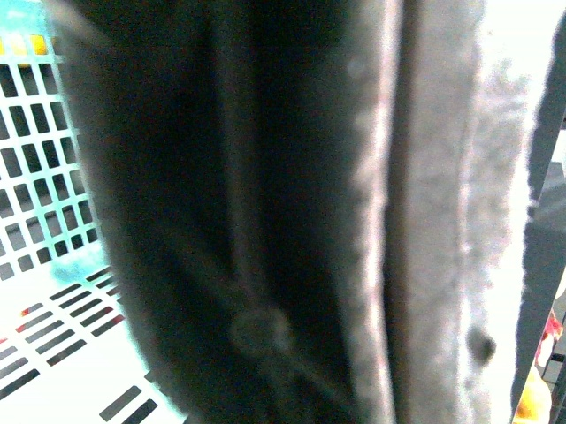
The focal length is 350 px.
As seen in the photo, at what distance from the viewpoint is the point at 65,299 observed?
261mm
